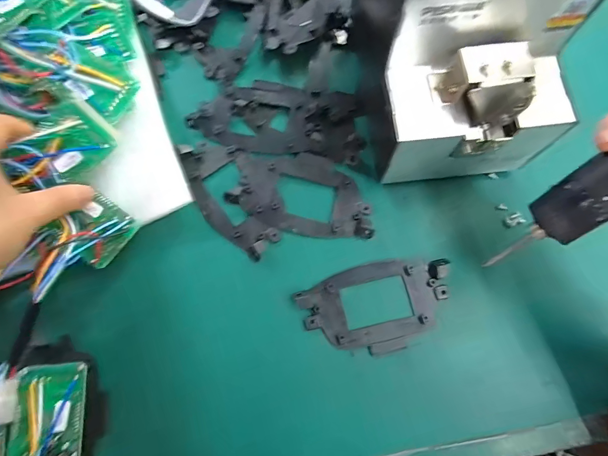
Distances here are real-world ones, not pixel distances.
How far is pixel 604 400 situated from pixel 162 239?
362mm

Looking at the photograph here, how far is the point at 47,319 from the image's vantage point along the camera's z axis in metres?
0.291

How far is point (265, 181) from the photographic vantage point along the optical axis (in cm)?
32.0

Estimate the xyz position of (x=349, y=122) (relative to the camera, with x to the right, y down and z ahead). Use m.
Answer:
(0.043, -0.099, 0.337)

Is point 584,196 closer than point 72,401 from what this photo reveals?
Yes

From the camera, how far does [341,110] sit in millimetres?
340

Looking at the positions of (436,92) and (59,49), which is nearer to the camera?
(436,92)

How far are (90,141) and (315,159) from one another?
0.181m

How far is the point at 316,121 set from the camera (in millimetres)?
334

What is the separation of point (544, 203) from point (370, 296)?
0.139 meters

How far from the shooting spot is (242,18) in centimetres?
36.5

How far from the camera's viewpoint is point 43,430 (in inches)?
10.26

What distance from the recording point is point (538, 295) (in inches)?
11.28

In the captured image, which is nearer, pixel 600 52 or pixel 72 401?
pixel 72 401

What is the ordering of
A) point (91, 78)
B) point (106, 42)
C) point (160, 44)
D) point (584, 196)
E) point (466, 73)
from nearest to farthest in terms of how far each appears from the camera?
point (584, 196) → point (466, 73) → point (91, 78) → point (106, 42) → point (160, 44)

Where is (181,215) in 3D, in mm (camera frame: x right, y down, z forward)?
(-105, -11, 309)

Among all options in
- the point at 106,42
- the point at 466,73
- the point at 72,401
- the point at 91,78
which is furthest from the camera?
the point at 106,42

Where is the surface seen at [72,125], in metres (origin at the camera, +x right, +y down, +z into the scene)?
(-0.178, -0.079, 0.280)

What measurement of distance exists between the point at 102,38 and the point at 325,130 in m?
0.218

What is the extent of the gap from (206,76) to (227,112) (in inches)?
1.84

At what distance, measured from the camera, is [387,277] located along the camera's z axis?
11.77 inches

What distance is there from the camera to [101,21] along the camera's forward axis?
13.25 inches
